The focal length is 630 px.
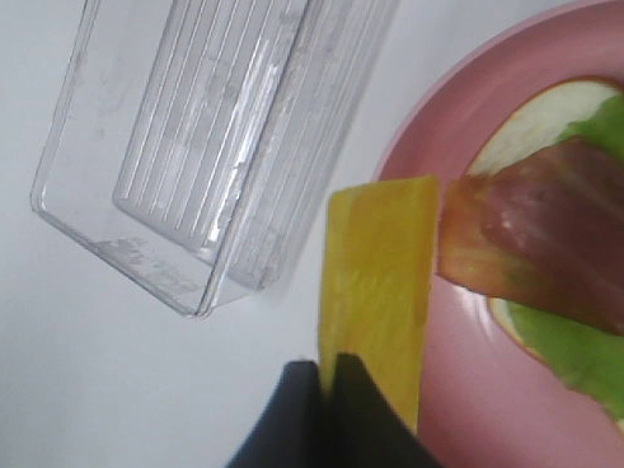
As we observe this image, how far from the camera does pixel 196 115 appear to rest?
1.153ft

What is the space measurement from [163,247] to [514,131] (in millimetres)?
203

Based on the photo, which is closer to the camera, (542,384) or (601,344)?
(601,344)

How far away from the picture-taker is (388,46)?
0.30 m

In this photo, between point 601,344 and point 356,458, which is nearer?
point 356,458

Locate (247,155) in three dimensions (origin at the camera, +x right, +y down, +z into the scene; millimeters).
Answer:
(-34, -41, 334)

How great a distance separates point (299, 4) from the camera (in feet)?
1.04

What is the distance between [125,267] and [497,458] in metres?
0.19

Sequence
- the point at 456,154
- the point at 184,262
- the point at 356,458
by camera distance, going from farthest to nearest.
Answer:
the point at 184,262 → the point at 456,154 → the point at 356,458

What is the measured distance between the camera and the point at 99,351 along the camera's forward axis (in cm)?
39.2

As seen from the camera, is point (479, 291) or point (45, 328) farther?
point (45, 328)

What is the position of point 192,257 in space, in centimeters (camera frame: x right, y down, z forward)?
(-6.6, 1.3, 35.3)

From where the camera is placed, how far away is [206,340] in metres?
0.35

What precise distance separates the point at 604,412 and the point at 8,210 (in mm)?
383

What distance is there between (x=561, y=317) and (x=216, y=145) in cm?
19.8

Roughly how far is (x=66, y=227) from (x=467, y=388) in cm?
21.7

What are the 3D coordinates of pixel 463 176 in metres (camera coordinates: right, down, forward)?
(0.062, -0.024, 0.260)

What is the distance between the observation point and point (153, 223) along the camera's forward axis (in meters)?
0.37

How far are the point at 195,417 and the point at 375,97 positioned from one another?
19.9cm

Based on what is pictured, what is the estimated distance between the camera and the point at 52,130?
13.46 inches

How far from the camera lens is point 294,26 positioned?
0.32 m

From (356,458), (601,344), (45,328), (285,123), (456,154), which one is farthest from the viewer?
(45,328)

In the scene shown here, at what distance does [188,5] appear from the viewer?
355 mm
